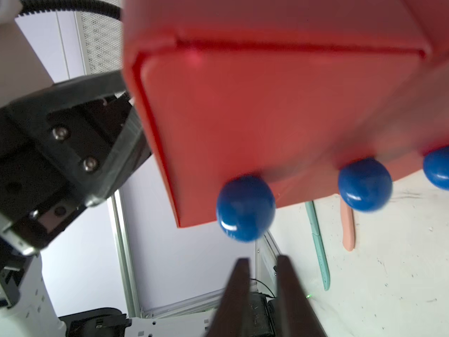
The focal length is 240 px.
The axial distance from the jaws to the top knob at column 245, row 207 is 2.4 cm.
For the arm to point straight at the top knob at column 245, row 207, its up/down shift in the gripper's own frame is 0.8 cm up.
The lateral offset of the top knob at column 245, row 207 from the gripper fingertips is 0.7 cm to the left.
